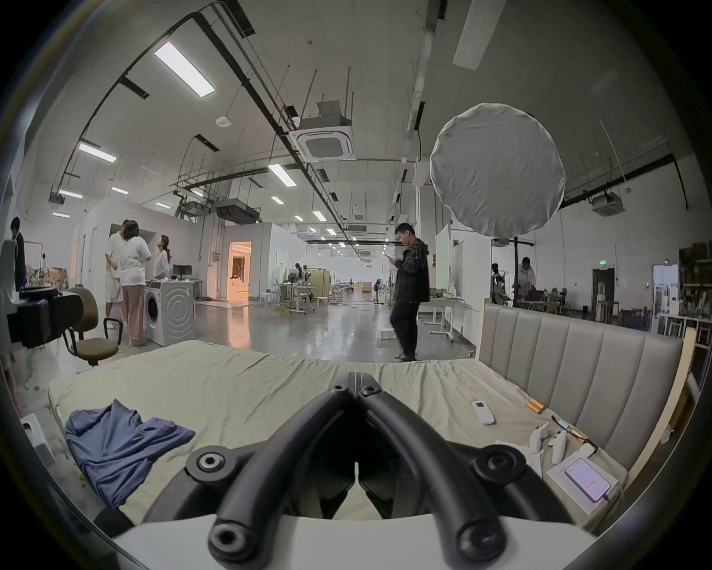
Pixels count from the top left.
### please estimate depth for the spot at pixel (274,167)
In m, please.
roughly 3.959 meters

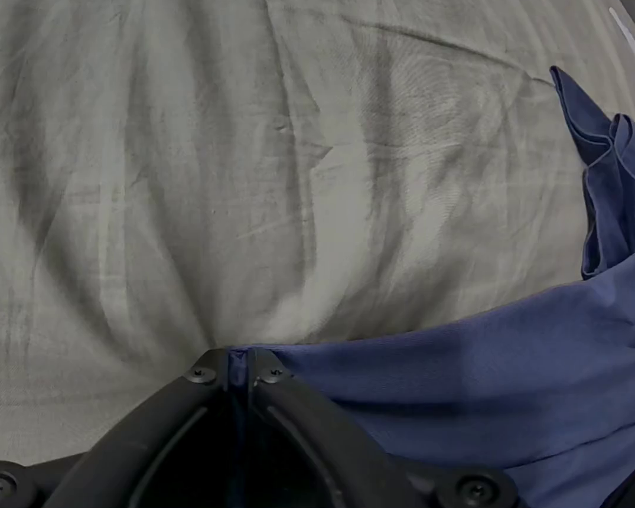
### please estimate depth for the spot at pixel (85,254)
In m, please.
roughly 0.096 meters

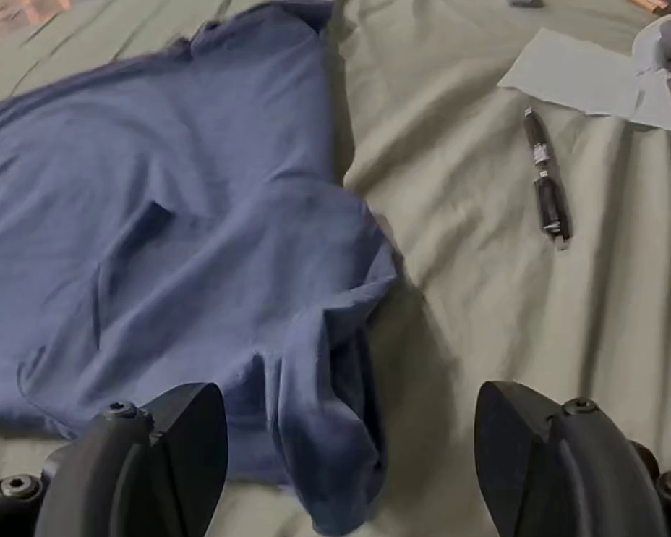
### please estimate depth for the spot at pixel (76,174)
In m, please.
roughly 0.316 meters

